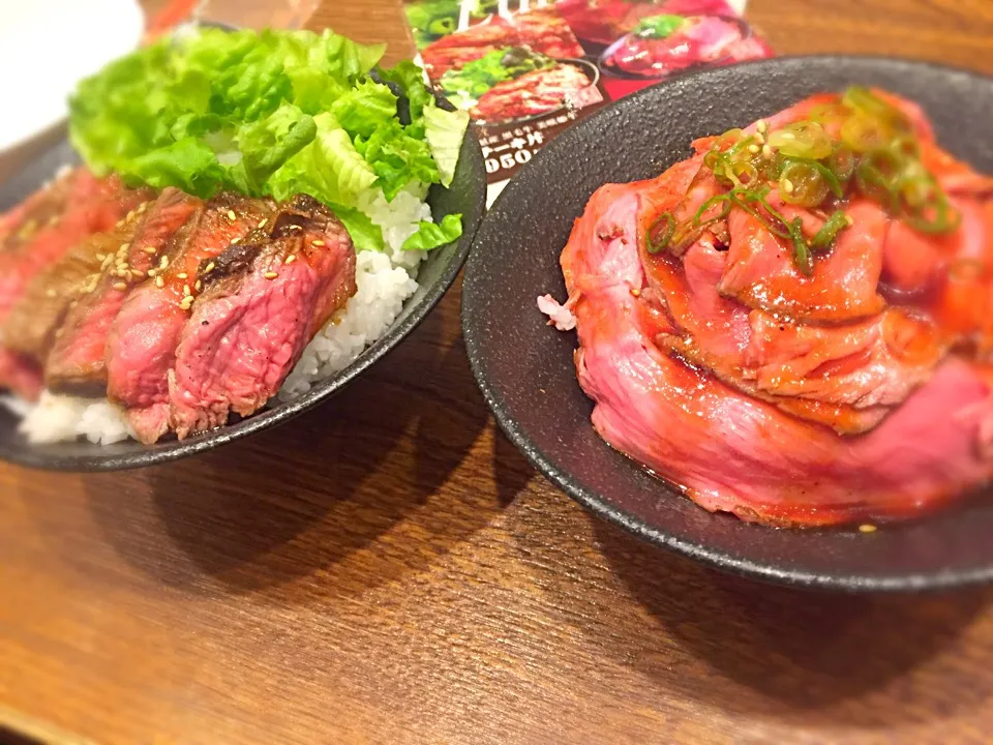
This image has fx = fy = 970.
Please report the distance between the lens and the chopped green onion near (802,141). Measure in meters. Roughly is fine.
0.26 m.
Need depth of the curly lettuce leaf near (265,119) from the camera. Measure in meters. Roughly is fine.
0.34 m.
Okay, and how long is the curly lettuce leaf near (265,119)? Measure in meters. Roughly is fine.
0.14 m.
